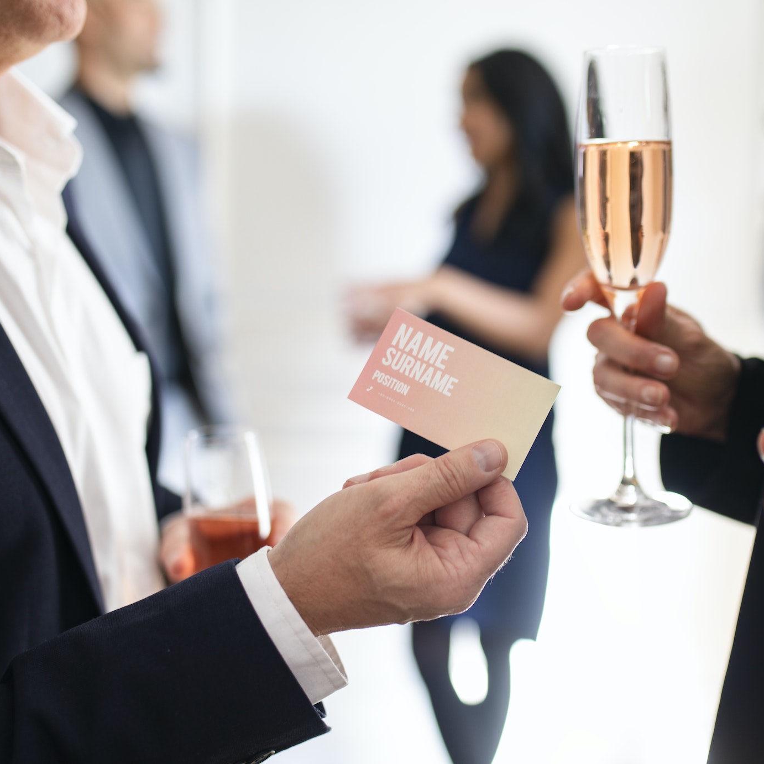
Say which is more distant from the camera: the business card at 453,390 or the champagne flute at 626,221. The champagne flute
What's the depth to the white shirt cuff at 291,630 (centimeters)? 51.1 cm
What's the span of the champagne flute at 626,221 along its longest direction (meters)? 0.248 m
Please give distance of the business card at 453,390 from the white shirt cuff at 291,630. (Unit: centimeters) 12.9 cm
